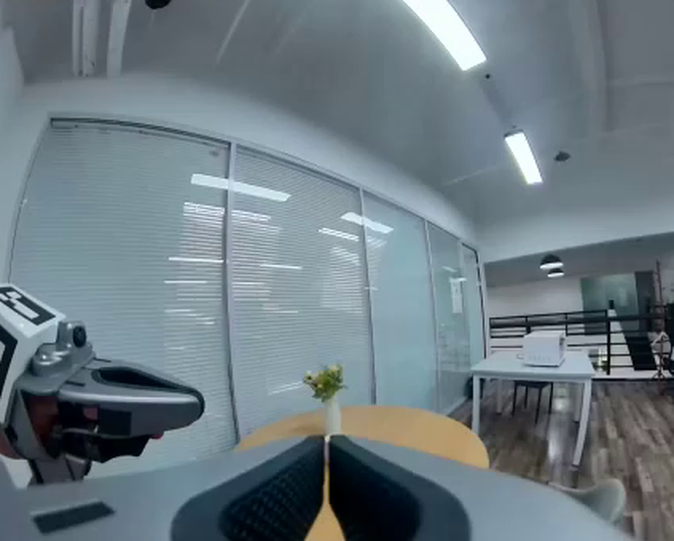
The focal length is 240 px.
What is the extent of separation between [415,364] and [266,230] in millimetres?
1816

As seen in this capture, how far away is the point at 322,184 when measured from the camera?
1.825 m

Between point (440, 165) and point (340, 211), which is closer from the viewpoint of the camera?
point (340, 211)

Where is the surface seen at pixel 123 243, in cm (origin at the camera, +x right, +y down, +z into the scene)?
(-99.3, -17.0, 91.0)

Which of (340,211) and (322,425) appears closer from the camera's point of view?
(322,425)

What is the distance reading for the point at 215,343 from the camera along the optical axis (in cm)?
109.7

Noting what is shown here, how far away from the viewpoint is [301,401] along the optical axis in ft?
4.304

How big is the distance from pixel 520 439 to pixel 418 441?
189.5 centimetres

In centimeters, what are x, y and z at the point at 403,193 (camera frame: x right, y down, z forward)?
(74.1, -86.2, 265.5)

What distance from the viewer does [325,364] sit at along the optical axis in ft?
4.895

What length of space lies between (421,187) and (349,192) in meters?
1.445

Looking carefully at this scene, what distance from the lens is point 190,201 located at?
1170mm

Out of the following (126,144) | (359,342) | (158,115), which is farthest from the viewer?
(359,342)

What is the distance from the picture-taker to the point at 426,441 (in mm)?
766

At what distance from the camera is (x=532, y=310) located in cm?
523.2

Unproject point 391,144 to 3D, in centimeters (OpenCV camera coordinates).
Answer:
(63.2, -148.6, 272.6)

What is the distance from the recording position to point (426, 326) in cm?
242.2

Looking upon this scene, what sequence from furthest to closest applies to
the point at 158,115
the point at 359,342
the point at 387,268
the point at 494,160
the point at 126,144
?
1. the point at 494,160
2. the point at 387,268
3. the point at 359,342
4. the point at 158,115
5. the point at 126,144

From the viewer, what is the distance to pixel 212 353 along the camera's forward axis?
1074 millimetres

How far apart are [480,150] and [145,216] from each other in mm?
4022

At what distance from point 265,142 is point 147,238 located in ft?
3.337

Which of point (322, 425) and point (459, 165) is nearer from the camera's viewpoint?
point (322, 425)

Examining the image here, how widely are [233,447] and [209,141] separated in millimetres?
1781
